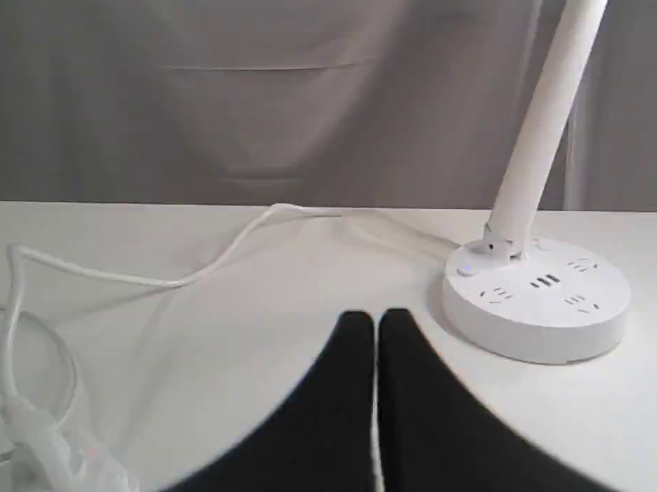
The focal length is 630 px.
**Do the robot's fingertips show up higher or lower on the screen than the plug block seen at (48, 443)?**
higher

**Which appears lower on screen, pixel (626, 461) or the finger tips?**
pixel (626, 461)

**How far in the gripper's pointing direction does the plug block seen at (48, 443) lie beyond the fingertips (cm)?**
14.7 centimeters

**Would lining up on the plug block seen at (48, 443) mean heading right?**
no

